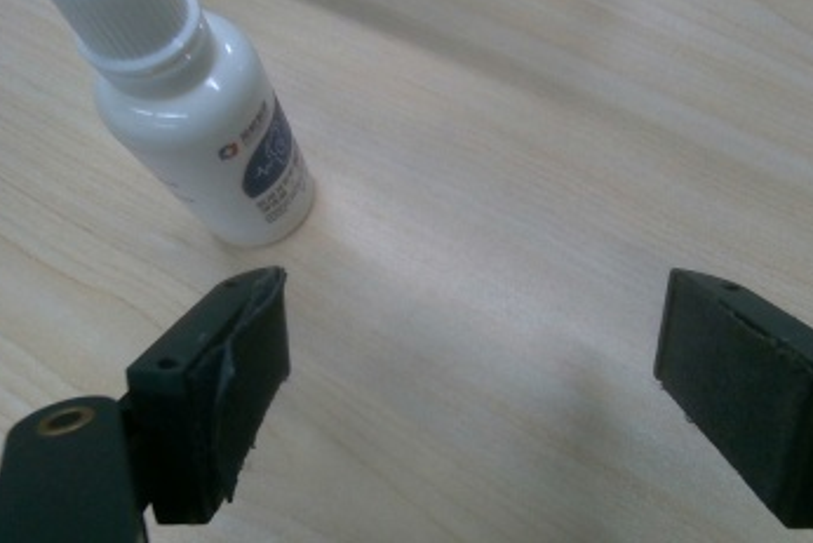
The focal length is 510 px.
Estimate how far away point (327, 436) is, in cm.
12.0
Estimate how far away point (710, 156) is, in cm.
14.2
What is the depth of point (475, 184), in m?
0.140
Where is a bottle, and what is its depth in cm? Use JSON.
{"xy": [203, 125], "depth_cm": 9.1}
